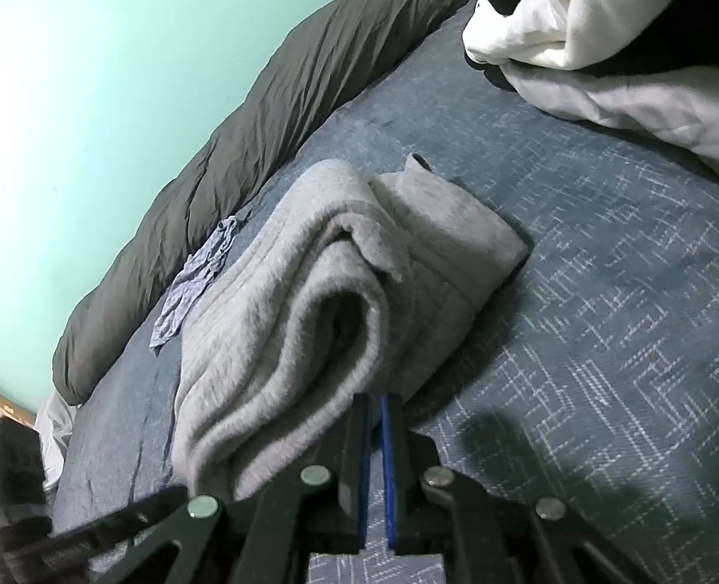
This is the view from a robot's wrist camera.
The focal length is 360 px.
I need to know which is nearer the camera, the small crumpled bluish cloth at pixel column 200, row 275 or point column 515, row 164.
The closer one is point column 515, row 164.
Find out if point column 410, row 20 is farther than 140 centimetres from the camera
No
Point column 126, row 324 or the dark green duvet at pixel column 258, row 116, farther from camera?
Point column 126, row 324 is further away.
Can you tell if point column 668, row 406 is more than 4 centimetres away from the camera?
Yes
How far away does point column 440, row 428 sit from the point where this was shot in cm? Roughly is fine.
About 15 centimetres from the camera.
